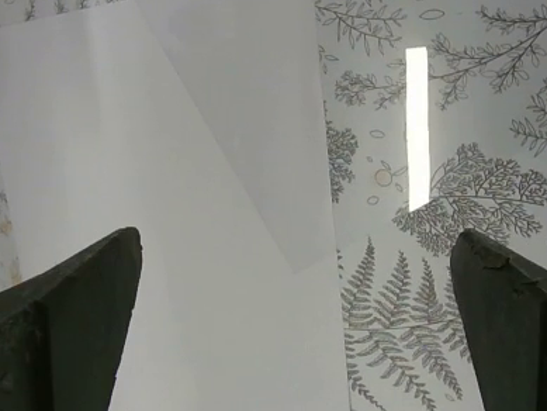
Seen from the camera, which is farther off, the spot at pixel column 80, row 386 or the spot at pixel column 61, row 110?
spot at pixel column 61, row 110
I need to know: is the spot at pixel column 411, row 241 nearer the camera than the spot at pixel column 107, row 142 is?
yes
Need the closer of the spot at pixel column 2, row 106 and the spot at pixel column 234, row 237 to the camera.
spot at pixel column 234, row 237
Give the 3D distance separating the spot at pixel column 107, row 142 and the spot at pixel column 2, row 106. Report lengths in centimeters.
11.6
